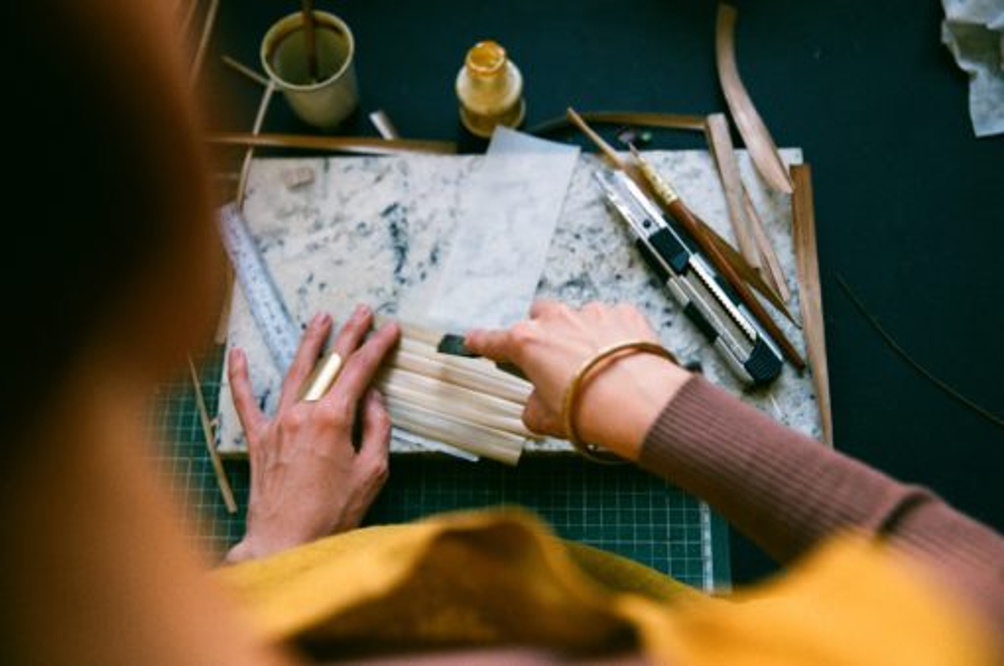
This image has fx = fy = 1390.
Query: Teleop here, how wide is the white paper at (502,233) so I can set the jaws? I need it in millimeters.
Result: About 57 millimeters
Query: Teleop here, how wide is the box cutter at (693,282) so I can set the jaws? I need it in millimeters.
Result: About 28 millimeters
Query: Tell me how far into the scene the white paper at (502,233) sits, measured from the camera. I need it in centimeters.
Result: About 84.9 centimeters
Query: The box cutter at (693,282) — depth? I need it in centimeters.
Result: About 81.3 centimeters
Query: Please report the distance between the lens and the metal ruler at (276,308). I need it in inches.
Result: About 33.2 inches
